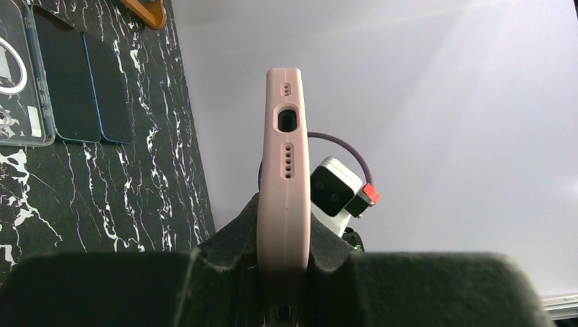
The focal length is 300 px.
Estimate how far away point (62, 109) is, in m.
0.317
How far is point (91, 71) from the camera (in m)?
0.379
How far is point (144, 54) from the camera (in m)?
0.543
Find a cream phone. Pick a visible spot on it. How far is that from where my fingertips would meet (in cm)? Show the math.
Where the fingertips would meet: at (278, 201), depth ≈ 14.9 cm
Cream phone: at (283, 214), depth ≈ 7.4 cm
Ahead = object depth - fingertip depth = 7.4 - 14.9 = -7.5 cm
Right of the fingertips ≈ 0.2 cm
Down from the fingertips ≈ -0.6 cm
Total distance = sqrt(ahead^2 + right^2 + down^2) = sqrt((-7.5)^2 + 0.2^2 + (-0.6)^2) = 7.5 cm
